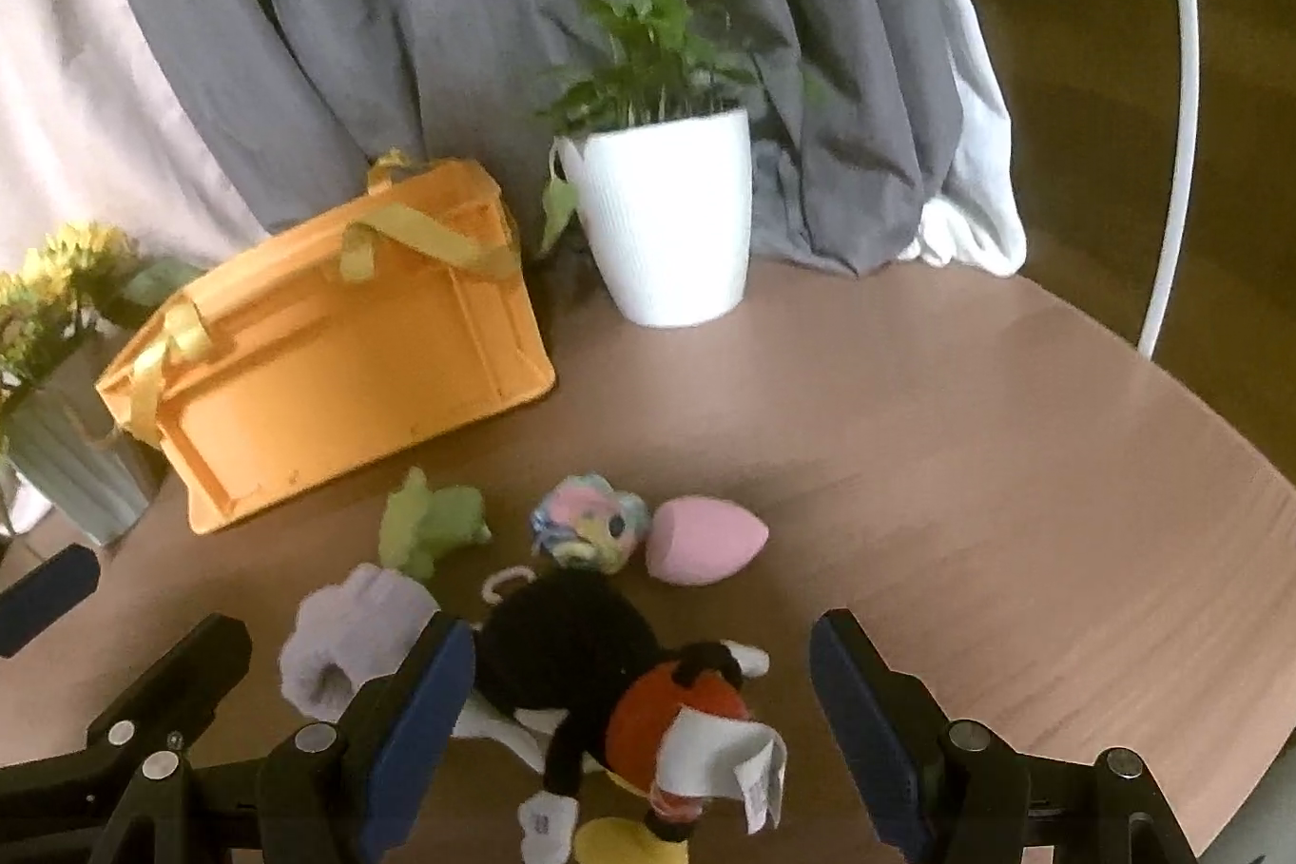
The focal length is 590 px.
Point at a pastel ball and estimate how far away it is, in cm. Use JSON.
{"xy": [585, 521], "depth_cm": 23.5}
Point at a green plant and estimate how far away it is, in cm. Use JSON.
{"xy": [648, 48], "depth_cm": 30.0}
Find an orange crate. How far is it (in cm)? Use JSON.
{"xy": [347, 378], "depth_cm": 32.4}
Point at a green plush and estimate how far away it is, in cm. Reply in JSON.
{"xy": [433, 526], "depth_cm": 26.9}
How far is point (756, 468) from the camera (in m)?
0.30
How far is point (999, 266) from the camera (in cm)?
42.1
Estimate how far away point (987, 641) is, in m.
0.20
